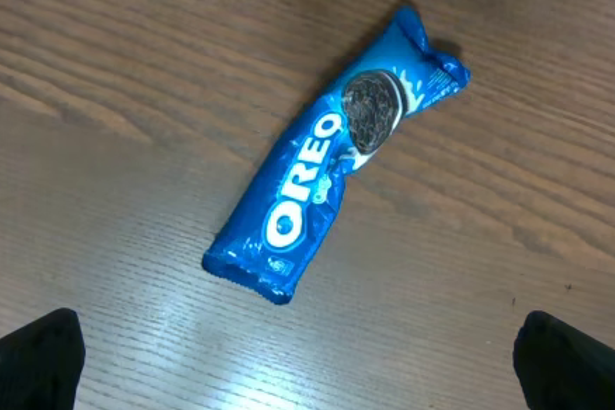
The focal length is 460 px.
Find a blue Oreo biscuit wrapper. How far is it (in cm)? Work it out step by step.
Location: (334, 152)
Endpoints: (233, 281), (428, 44)
Size in pixels = sqrt((428 - 233)^2 + (281 - 44)^2) = 307 px
Physical size: about 18.7 cm
Distance from the camera = focal length * physical size / size in pixels = 460 * 18.7 / 307 = 28.0 cm
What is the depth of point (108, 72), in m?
0.289
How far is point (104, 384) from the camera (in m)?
0.302
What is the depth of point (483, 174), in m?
0.297
